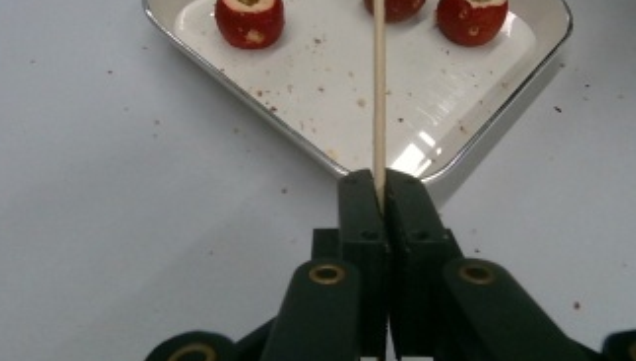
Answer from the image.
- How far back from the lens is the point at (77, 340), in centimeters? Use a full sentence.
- From the viewpoint of this photo, the point at (77, 340) is 12.7 cm away.
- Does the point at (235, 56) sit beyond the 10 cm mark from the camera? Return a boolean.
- true
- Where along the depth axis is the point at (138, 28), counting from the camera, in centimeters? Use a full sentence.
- Seen from the camera, the point at (138, 28) lies at a depth of 19.4 cm.
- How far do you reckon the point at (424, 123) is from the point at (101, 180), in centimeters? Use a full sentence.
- A straight line from the point at (424, 123) to the point at (101, 180) would be 12.4 cm long.
